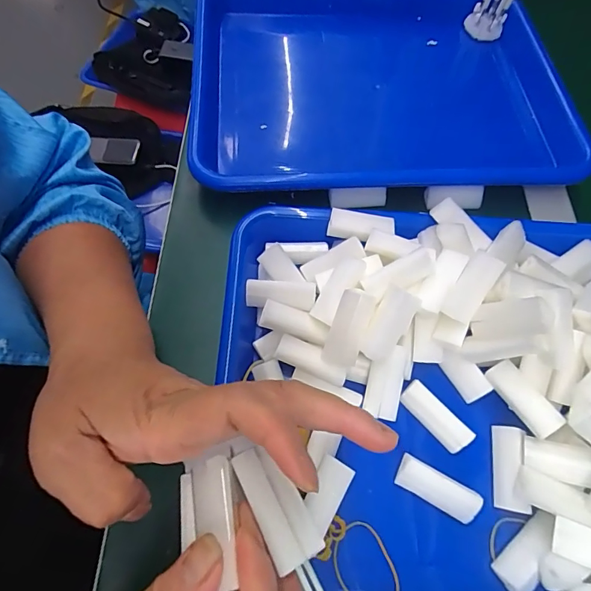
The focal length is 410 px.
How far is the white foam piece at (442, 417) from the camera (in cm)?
26.0
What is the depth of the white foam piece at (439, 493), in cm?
24.3
